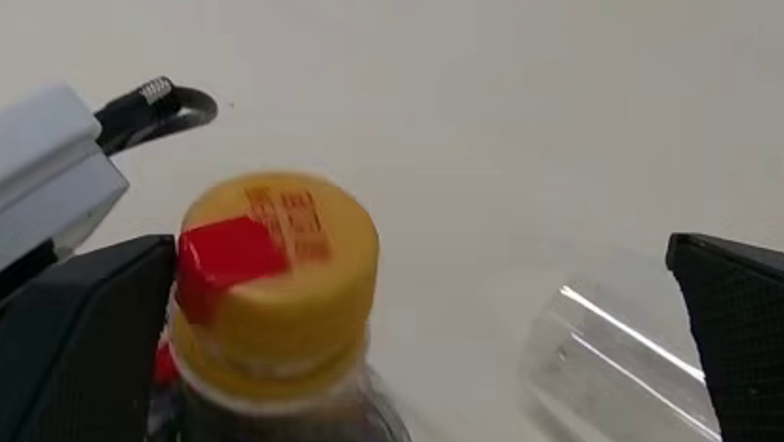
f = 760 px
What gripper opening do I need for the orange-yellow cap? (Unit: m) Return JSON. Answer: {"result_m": 0.027}
